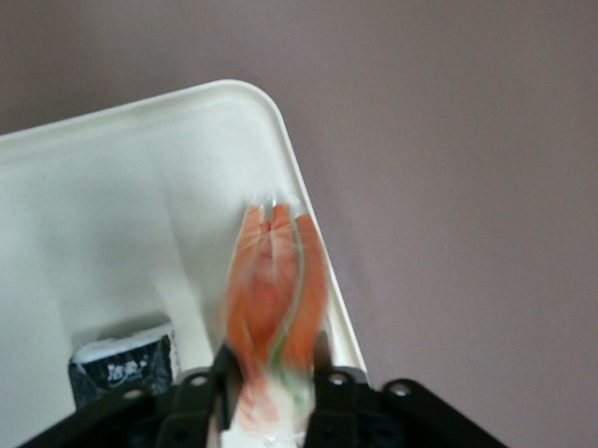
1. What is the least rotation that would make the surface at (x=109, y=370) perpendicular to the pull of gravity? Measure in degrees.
6
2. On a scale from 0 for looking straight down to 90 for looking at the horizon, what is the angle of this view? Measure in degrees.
10
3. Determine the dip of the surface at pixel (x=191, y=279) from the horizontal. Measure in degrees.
1
